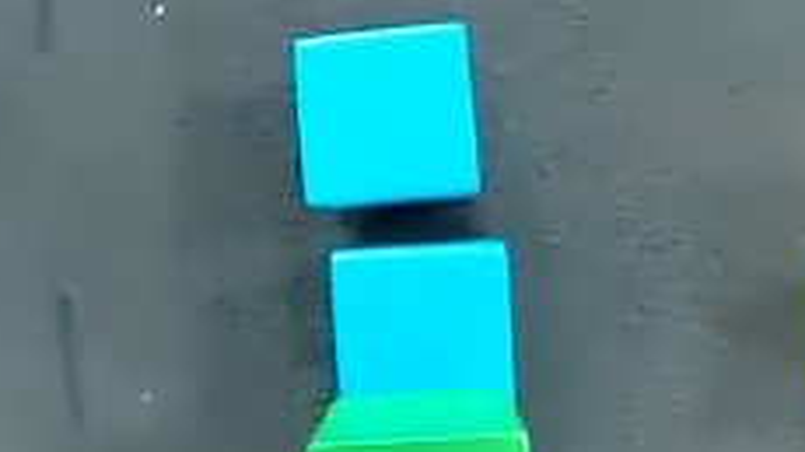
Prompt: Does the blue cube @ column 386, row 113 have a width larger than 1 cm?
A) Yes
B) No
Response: A

